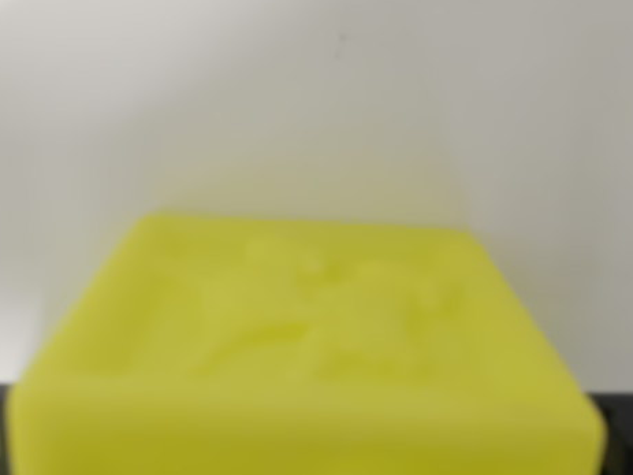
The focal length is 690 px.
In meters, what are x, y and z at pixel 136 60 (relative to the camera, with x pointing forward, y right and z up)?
(0.102, -0.027, 0.026)

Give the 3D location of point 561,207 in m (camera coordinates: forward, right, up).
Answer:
(0.111, 0.039, 0.005)

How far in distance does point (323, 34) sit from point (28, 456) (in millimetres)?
68

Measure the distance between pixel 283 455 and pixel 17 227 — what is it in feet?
0.216

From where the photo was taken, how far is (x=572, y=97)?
106 mm

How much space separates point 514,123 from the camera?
0.350 feet

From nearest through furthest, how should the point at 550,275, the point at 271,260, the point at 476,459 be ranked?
the point at 476,459
the point at 271,260
the point at 550,275

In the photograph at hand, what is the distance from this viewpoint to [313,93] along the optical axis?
104 mm

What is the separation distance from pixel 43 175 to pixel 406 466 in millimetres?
72

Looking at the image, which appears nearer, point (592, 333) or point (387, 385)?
point (387, 385)

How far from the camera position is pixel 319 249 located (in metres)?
0.097

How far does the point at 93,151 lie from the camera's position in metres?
0.107

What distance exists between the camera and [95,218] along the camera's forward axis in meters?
0.110

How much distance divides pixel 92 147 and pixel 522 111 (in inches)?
2.61

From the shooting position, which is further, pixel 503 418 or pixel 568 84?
pixel 568 84

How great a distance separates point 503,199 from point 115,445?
7.1cm

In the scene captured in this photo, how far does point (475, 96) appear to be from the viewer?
10.5 centimetres

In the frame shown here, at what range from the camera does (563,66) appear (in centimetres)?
10.4

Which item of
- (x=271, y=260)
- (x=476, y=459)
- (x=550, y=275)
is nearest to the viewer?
(x=476, y=459)

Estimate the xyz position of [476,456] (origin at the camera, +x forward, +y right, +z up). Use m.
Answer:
(0.068, 0.015, -0.021)

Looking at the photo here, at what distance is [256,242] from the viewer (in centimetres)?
9.8

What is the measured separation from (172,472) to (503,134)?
70mm
